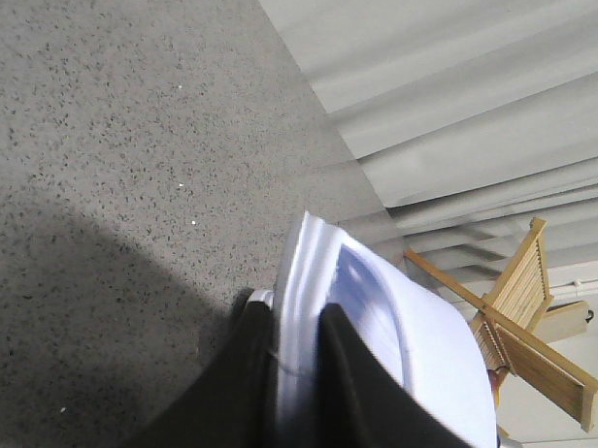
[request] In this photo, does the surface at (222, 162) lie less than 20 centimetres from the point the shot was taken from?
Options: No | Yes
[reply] No
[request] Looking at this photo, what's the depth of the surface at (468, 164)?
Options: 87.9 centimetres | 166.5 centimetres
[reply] 87.9 centimetres
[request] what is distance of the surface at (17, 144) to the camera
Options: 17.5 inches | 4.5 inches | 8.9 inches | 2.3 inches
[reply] 8.9 inches
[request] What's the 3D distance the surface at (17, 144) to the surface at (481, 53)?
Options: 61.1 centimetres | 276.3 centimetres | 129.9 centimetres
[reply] 61.1 centimetres
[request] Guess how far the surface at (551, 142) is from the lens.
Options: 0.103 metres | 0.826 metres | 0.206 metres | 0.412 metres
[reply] 0.826 metres
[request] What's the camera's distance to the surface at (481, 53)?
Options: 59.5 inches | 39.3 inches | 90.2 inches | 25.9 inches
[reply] 25.9 inches
